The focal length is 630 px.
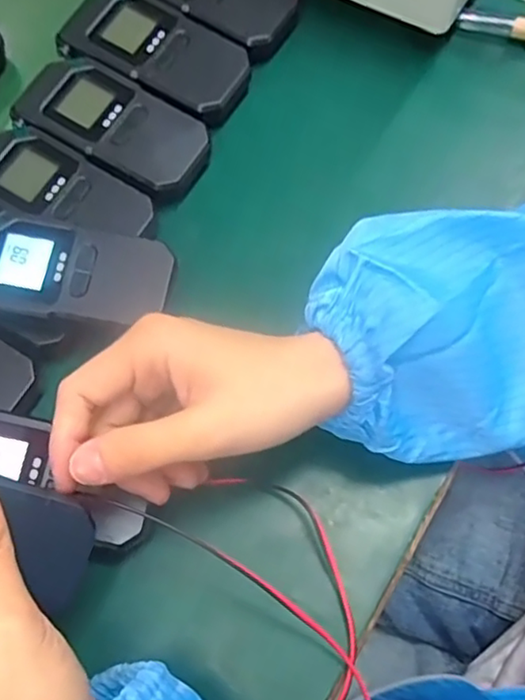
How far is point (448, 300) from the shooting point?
0.28m

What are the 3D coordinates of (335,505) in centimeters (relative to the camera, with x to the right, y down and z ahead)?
(3.7, 8.4, 32.4)

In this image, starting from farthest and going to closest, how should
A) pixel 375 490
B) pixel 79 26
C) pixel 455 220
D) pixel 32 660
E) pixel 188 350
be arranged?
pixel 79 26 → pixel 375 490 → pixel 455 220 → pixel 188 350 → pixel 32 660

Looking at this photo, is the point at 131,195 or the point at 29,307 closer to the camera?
the point at 29,307

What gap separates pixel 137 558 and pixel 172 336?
12.5 cm

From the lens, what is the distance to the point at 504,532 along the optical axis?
0.45 m

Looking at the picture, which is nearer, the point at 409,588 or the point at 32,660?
the point at 32,660

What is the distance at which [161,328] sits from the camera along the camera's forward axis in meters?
0.27

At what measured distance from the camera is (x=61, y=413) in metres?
0.25

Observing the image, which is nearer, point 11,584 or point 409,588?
point 11,584

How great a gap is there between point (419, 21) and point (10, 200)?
270mm

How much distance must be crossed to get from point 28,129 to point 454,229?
0.26 m

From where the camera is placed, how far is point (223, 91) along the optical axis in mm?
421

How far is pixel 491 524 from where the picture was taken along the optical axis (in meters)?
0.45

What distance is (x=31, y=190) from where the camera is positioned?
38.4cm

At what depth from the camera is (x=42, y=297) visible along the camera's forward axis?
0.33 m

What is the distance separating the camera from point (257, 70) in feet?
1.46

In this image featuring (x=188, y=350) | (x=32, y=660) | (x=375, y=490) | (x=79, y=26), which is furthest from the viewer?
(x=79, y=26)

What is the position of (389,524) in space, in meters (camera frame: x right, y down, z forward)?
(0.065, 0.093, 0.319)

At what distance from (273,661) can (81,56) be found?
0.38 m

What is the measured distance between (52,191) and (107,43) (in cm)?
10.8

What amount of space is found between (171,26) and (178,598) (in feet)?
1.15

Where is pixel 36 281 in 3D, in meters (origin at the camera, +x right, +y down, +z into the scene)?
(-0.122, -0.033, 0.338)
